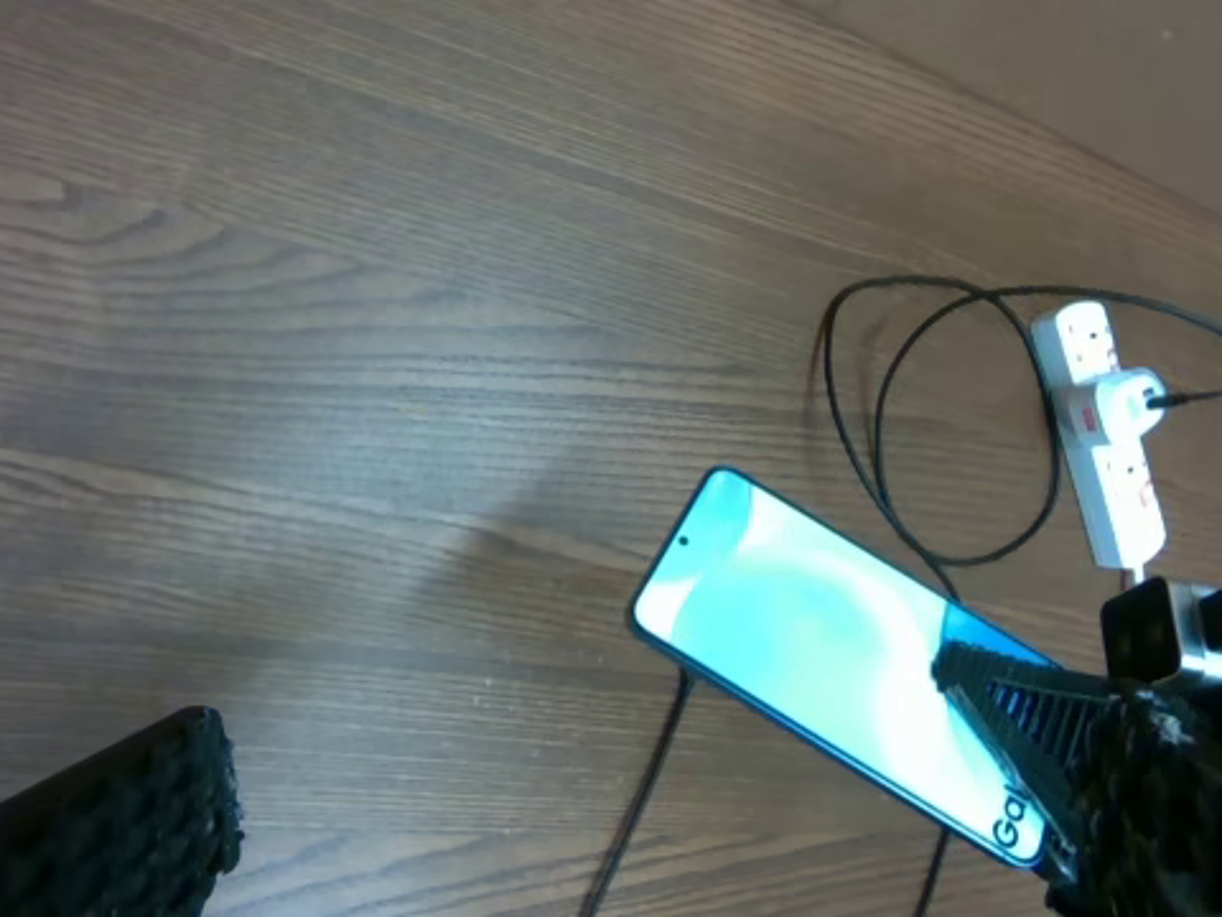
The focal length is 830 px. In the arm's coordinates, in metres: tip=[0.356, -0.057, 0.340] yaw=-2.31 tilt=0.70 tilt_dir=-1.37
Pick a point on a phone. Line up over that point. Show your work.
Phone: pixel (780, 612)
Going straight down, the gripper lands at: (315, 582)
Error right in the image ≈ 0.134 m
Error up in the image ≈ -0.001 m
Image right, in the arm's axes = (cos(yaw), sin(yaw)) = (cos(-2.31), sin(-2.31)) = (-0.674, -0.739)
Image up, in the arm's axes = (-sin(yaw), cos(yaw)) = (0.739, -0.674)
Move = error right × image right + error up × image up = 0.134 × (-0.674, -0.739) + (-0.001) × (0.739, -0.674) = (-0.091, -0.098) m
Target = tip + move = (0.356, -0.057) + (-0.091, -0.098) = (0.265, -0.155) m
Length of the move = √((-0.091)² + (-0.098)²) = 0.134 m
Lined up already (within 0.02 m)? 0.134 ≥ 0.02, so no
